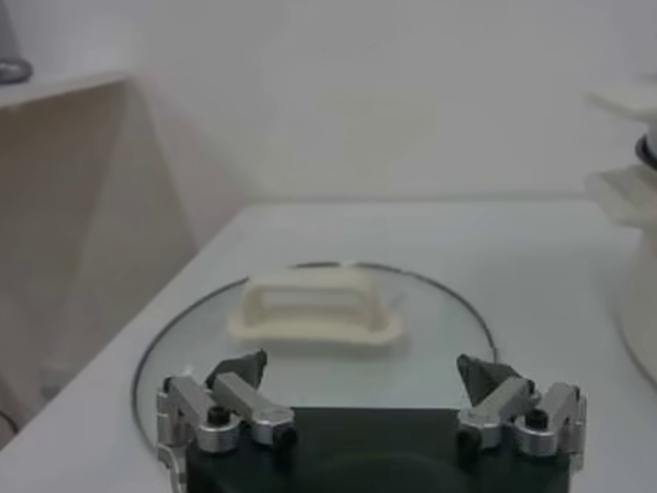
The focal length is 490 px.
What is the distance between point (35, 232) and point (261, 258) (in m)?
0.516

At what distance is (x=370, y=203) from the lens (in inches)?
26.66

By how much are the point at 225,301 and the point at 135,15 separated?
0.439m

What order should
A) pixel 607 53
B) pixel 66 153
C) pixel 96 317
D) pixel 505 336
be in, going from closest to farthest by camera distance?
pixel 505 336 < pixel 607 53 < pixel 66 153 < pixel 96 317

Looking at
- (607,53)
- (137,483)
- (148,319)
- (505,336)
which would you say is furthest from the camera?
(607,53)

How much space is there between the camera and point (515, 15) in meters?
0.565

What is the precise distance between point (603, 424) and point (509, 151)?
414mm

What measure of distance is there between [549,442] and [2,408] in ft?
4.018

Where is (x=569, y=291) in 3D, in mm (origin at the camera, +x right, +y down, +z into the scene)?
(219, 40, 430)

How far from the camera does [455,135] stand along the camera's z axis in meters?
0.632

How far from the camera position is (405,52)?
1.984 feet

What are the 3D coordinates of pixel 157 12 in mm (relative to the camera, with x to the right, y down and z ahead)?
(-226, -310, 647)

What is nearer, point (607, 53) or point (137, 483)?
point (137, 483)

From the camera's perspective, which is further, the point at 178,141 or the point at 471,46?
the point at 178,141

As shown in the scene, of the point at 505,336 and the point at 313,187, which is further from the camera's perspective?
the point at 313,187

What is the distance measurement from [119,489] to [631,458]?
0.299 meters

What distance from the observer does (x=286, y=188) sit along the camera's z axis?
708mm

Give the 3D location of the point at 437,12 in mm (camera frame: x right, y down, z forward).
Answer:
(132, -282, 580)

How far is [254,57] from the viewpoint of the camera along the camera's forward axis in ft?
2.117

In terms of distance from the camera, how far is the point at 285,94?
65.6 cm

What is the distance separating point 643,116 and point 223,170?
0.579 metres

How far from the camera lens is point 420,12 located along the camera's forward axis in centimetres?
58.4

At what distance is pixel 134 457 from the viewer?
12.20 inches
